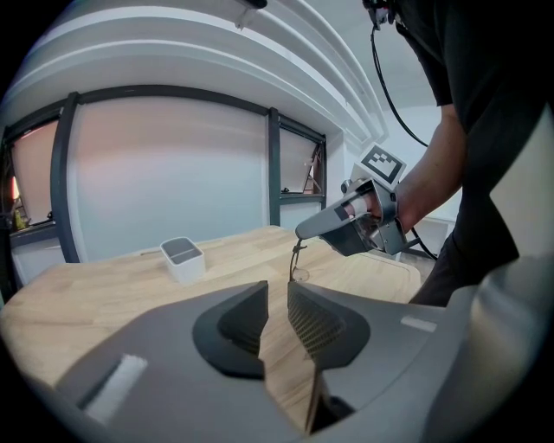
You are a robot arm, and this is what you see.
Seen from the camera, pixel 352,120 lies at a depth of 149.9 centimetres.
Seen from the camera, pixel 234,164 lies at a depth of 101.8 centimetres.
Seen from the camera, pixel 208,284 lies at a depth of 29.5 centimetres.
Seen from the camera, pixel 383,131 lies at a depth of 166.0 centimetres.
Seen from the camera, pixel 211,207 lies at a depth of 96.2 centimetres.
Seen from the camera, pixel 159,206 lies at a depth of 71.7 centimetres.
